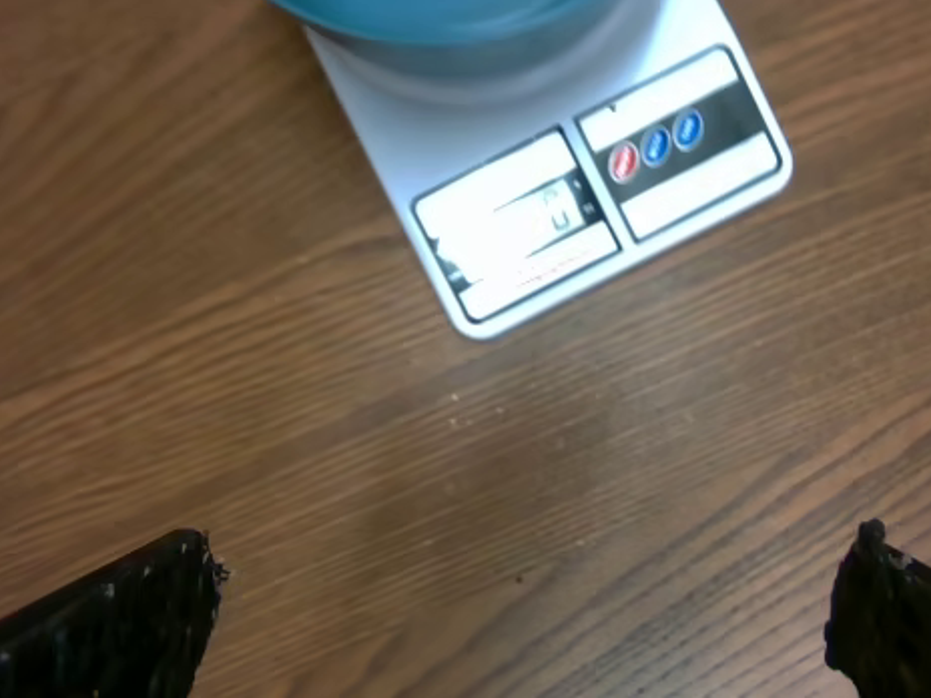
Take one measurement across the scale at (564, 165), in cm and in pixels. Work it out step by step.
Actual size ≈ 15.3 cm
Edge pixels: (385, 191), (728, 20)
Size in pixels = √((728 - 385)² + (191 - 20)²) = 383 px
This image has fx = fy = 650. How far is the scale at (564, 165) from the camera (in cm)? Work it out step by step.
Depth = focal length · actual size / size in pixels = 650 · 15.3 / 383 = 26.0 cm
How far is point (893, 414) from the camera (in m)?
0.270
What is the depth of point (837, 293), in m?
0.273
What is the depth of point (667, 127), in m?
0.259
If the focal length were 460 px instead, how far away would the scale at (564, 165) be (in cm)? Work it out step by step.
Depth = focal length · actual size / size in pixels = 460 · 15.3 / 383 = 18.4 cm
